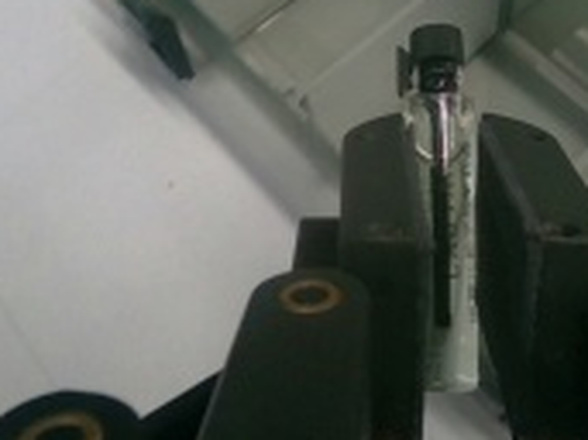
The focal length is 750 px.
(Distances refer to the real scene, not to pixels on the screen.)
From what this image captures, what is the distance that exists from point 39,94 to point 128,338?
75 millimetres

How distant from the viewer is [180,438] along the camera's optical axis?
0.222 feet

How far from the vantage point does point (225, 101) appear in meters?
0.199

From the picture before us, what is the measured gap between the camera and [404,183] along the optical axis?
85 mm

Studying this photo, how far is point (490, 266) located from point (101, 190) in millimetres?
132

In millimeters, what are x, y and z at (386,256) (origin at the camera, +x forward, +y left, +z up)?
(75, -9, -4)

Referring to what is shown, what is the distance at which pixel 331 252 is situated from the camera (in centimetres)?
8.7

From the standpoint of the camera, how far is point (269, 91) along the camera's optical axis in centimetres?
15.2

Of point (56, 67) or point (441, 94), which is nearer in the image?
point (441, 94)

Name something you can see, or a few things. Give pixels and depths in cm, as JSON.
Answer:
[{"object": "black cap", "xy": [434, 46], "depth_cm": 9.3}]

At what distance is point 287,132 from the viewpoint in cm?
19.2

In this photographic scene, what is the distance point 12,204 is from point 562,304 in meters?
0.162

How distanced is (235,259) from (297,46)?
6.0 cm

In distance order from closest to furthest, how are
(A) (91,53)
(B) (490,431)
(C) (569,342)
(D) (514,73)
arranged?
(C) (569,342), (B) (490,431), (D) (514,73), (A) (91,53)

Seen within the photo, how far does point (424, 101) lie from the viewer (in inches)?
3.65

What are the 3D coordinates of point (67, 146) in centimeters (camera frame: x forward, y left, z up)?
(20.4, 5.9, 2.0)

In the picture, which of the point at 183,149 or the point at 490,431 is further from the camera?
the point at 183,149

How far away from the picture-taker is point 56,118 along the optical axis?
20.7 centimetres
